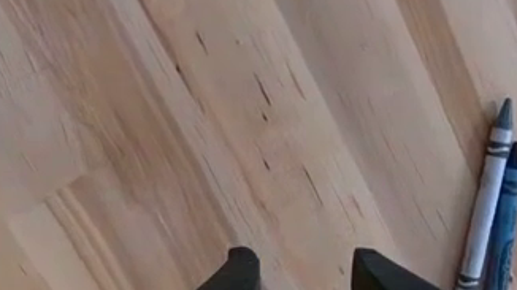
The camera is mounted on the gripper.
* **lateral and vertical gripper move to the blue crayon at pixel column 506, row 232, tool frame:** 9.5 cm to the right, 4.4 cm down
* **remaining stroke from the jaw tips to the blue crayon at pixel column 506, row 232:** 10.8 cm
